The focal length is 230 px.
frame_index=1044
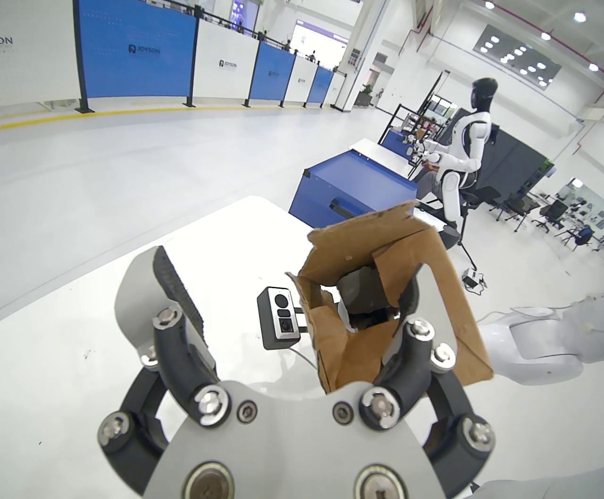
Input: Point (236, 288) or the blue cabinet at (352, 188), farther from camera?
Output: the blue cabinet at (352, 188)
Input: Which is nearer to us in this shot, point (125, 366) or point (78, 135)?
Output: point (125, 366)
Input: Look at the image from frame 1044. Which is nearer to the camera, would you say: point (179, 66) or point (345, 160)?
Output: point (345, 160)
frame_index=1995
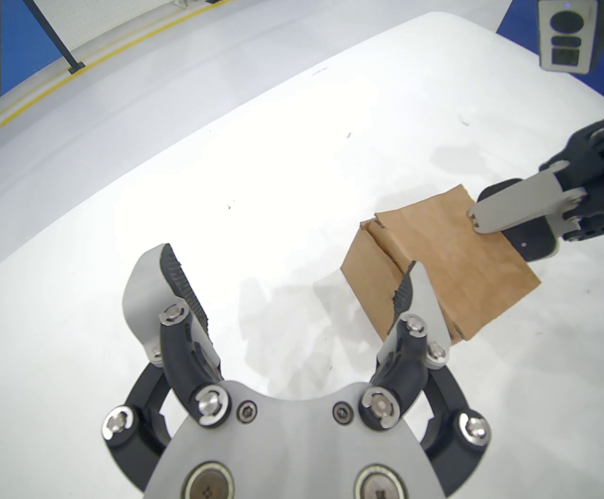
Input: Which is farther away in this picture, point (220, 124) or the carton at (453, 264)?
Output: point (220, 124)
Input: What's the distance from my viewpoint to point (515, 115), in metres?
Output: 0.291 m
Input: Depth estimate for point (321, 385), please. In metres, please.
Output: 0.182 m
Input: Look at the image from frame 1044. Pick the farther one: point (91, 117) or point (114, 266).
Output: point (91, 117)
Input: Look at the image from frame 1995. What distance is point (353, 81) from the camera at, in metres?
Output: 0.330 m
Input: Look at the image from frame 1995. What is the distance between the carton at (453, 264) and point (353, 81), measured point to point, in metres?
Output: 0.333 m
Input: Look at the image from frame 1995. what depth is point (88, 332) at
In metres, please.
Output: 0.205 m
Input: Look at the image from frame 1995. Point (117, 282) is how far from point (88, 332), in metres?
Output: 0.052 m
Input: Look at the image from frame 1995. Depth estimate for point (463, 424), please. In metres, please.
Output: 0.062 m
